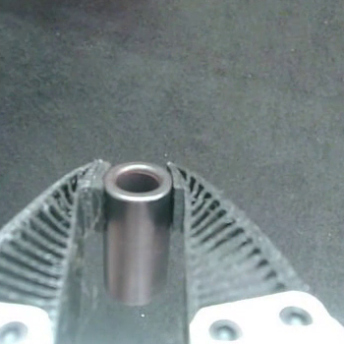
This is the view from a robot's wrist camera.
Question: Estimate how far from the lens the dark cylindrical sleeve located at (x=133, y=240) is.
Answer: 12.1 cm

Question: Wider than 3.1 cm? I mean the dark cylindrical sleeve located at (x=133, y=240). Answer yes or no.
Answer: No

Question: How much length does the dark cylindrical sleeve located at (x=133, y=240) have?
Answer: 4.2 cm

